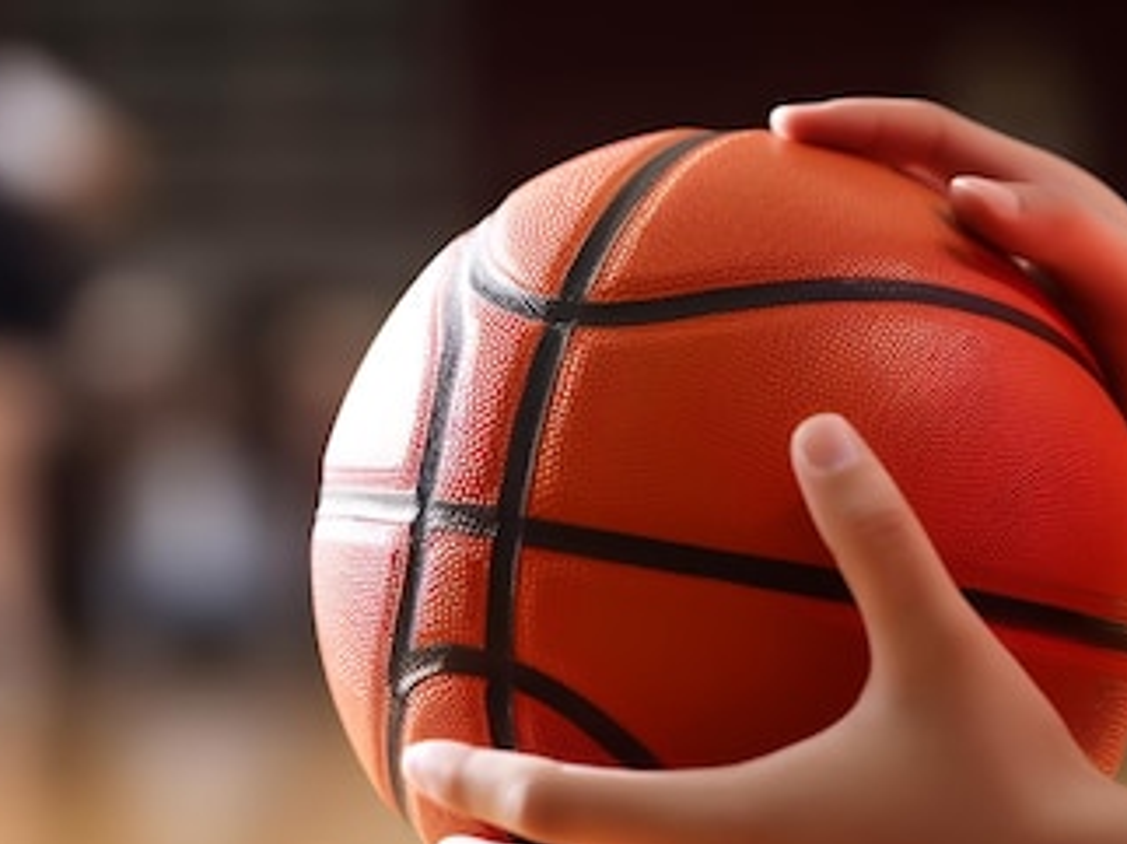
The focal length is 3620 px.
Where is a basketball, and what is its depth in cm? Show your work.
Pixel: (670, 467)
Edge pixels: (320, 516), (1118, 411)
Apparent size = √((1118 − 320)² + (516 − 411)²) = 805 px
Real size ≈ 23.0 cm
Distance = focal length × real size ÷ apparent size = 3620 × 23.0 ÷ 805 = 103.4 cm
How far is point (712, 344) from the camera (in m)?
1.02
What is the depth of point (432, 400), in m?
1.06
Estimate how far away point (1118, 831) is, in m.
0.89
